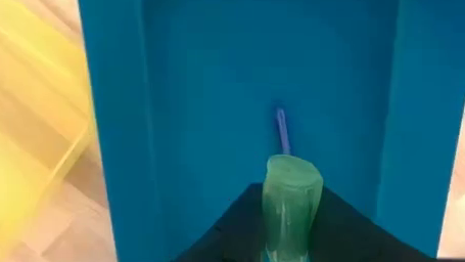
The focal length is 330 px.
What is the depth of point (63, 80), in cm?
22.0
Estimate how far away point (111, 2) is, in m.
0.169
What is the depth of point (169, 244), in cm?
25.8
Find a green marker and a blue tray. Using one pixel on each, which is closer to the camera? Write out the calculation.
Green marker: pixel (293, 179), depth ~ 8.9 cm
Blue tray: pixel (332, 36), depth ~ 22.1 cm
Depths: 8.9 < 22.1
Closer: green marker
